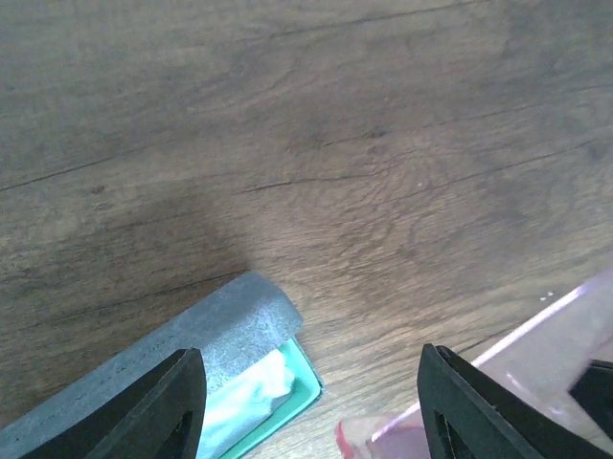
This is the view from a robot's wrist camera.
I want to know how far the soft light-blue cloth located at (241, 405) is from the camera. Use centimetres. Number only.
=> 20.9
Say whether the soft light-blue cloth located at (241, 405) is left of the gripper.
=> Yes.
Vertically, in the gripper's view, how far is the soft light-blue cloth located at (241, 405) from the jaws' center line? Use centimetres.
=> 10.4 down
